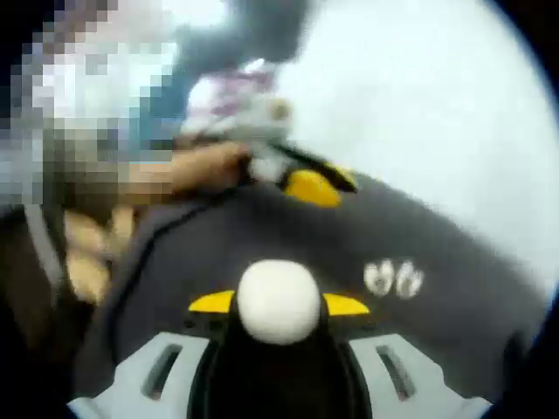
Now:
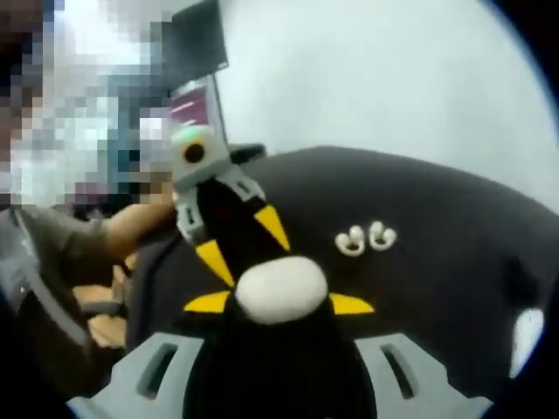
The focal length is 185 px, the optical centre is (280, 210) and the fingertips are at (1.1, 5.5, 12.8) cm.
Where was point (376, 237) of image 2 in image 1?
[403, 283]
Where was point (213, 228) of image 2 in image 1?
[245, 210]
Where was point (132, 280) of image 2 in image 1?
[135, 238]
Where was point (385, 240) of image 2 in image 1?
[409, 288]
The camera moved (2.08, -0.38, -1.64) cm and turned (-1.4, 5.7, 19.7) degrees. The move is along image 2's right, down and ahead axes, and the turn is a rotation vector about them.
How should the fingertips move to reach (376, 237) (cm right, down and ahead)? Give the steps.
In image 1: (403, 283)
Lens distortion: too large to triangulate
Depth by eye: about 16.0 cm
Right of the camera: about 9.3 cm
Down from the camera: about 2.7 cm
Offset = (right, down, depth) - fingertips = (9.3, 2.7, 16.0) - (1.1, 5.5, 12.8) = (8.2, -2.8, 3.2) cm
If I closed now, would that point be between the fingertips? no
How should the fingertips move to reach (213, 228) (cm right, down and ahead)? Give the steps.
In image 1: (245, 210)
Lens distortion: too large to triangulate
Depth by eye: about 17.8 cm
Right of the camera: about -6.8 cm
Down from the camera: about 1.8 cm
Offset = (right, down, depth) - fingertips = (-6.8, 1.8, 17.8) - (1.1, 5.5, 12.8) = (-7.9, -3.7, 5.0) cm
If I closed now, would that point be between the fingertips? no
